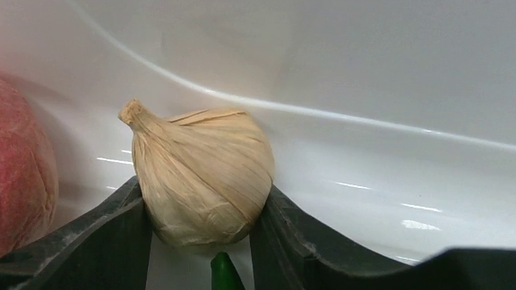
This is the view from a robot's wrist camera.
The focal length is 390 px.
### To grasp the garlic bulb at column 202, row 176, what opening width is needed?
4 centimeters

### What depth does the camera see the garlic bulb at column 202, row 176 at?
11 centimeters

